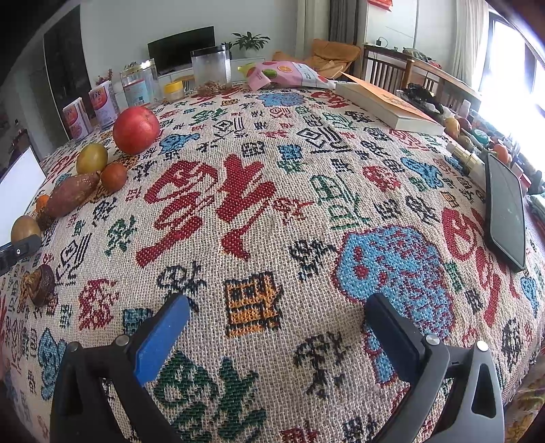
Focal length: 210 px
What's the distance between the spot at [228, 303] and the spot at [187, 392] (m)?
0.058m

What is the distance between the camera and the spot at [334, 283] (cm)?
11.8cm

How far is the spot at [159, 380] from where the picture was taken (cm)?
8.1cm

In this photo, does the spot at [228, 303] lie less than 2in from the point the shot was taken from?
no

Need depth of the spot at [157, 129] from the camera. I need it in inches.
8.7in

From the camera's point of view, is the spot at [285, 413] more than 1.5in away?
yes

